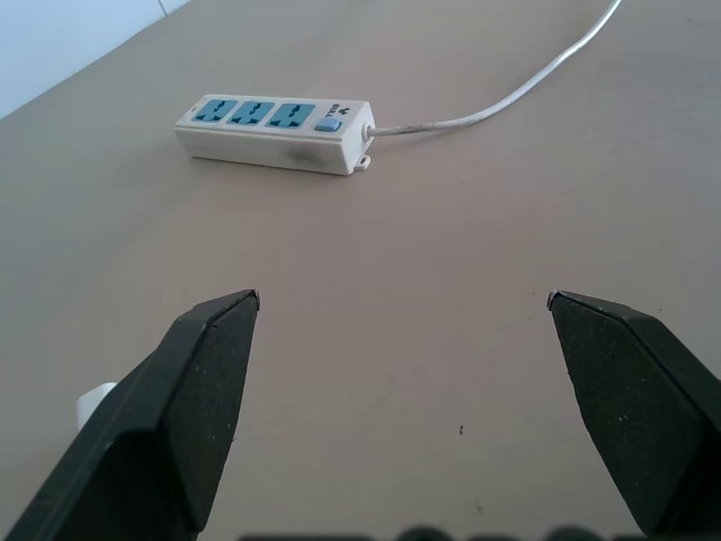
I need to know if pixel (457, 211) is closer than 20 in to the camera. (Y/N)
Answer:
Y
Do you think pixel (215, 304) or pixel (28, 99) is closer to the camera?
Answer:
pixel (215, 304)
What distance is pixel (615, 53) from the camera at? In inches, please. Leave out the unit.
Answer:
14.9
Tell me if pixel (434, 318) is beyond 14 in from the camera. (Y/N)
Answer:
N
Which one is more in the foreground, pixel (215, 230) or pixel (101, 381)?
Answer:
pixel (101, 381)
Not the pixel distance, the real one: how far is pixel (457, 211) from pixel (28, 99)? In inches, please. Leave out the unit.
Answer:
24.9
